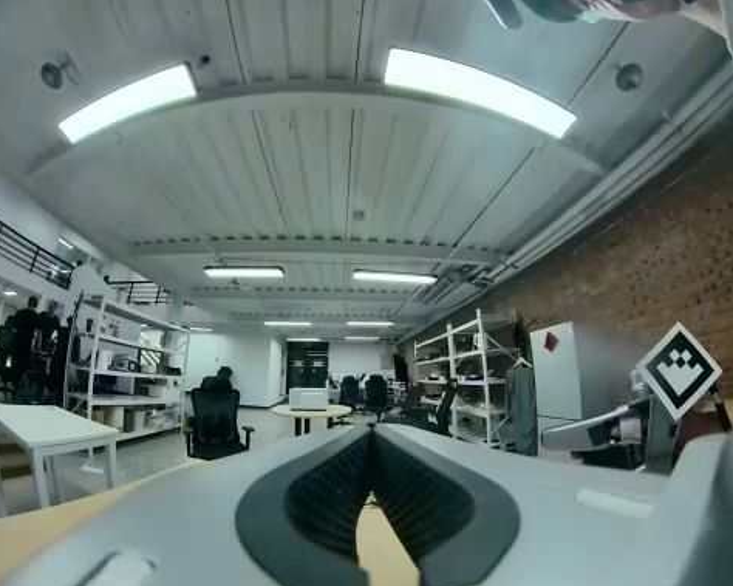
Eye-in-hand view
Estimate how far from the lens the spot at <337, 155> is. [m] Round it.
Depth: 1.8 m.
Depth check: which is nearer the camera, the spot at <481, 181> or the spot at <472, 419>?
The spot at <481, 181>, it seems.
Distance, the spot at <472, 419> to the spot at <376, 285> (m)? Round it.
roughly 3.1 m
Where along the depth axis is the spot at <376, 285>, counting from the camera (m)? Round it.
I'd estimate 4.5 m.
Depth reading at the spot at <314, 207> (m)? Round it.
Maybe 2.4 m.
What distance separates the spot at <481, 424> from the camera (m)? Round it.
I'd say 3.3 m.
